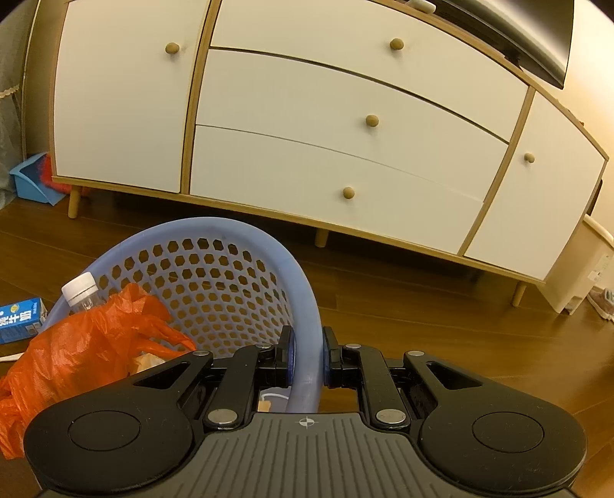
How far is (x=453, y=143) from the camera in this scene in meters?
0.428

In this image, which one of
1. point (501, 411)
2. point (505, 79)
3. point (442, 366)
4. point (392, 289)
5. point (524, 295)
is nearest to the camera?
point (501, 411)

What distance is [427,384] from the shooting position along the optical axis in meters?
0.066

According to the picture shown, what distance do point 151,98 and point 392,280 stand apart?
65.0cm

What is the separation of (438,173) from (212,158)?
0.412 m

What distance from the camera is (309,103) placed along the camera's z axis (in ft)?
1.351

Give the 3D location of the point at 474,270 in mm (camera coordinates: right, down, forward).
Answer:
(575, 30, 799)

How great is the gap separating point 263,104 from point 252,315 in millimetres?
366

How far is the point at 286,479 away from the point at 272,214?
20.25 inches

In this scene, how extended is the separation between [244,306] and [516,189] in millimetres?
597

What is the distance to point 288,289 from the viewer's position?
0.127 metres

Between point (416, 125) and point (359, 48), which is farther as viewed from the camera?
point (416, 125)

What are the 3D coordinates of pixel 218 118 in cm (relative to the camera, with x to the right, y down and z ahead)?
(-13.4, -24.2, 42.9)

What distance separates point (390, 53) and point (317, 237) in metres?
0.446

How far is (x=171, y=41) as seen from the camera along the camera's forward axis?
34.0 centimetres

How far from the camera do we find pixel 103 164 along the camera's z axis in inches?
18.48

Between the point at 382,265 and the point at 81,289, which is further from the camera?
the point at 382,265

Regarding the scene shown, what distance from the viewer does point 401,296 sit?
2.021ft

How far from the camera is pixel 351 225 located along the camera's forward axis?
0.537 meters

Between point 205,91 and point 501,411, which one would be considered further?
point 205,91

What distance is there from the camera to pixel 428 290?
0.659 meters

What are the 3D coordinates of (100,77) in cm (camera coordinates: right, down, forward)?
(-38.3, -35.7, 36.2)

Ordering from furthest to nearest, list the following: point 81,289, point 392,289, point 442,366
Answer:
point 392,289, point 81,289, point 442,366
